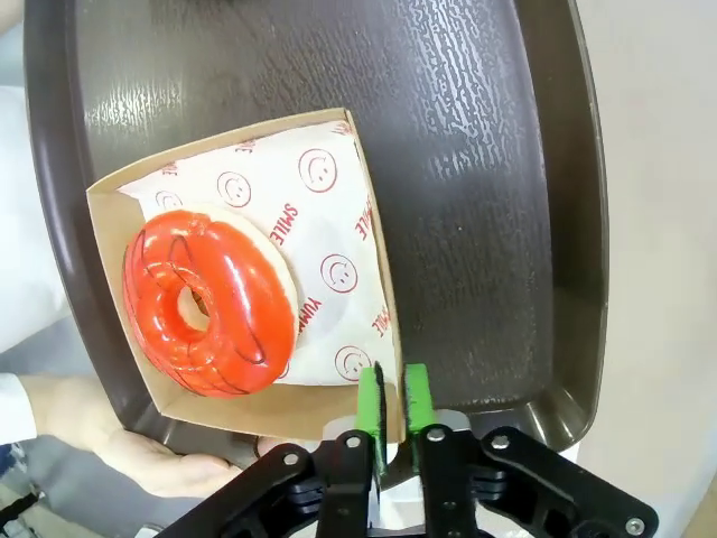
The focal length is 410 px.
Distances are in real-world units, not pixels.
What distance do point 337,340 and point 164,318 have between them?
0.079 m

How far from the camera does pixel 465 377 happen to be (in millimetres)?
205

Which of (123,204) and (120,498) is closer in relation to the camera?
(123,204)

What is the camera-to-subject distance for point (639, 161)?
0.324 meters

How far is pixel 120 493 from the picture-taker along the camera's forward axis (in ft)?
6.988

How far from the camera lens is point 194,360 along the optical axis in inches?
6.39

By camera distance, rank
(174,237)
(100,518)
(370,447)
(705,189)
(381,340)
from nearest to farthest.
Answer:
(370,447) → (174,237) → (381,340) → (705,189) → (100,518)

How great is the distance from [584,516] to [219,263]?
14.2 centimetres

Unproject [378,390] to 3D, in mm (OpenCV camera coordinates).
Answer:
(7, 40, 136)

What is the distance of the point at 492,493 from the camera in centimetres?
9.8

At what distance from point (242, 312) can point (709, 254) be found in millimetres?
476

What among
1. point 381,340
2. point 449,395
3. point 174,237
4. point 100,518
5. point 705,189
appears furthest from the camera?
point 100,518

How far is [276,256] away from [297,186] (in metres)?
0.030

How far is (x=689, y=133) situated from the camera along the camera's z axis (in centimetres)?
30.1

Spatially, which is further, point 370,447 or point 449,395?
point 449,395

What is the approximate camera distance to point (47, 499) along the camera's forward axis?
2.587 meters

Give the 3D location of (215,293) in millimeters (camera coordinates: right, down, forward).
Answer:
(-55, 7, 152)

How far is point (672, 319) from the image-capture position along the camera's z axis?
363 millimetres

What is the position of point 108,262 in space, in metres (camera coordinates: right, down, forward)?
(-0.126, -0.006, 0.179)

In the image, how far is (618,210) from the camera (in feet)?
1.123

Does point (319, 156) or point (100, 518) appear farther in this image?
point (100, 518)

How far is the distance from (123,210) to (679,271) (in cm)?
50.0

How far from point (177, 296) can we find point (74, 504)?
3766mm
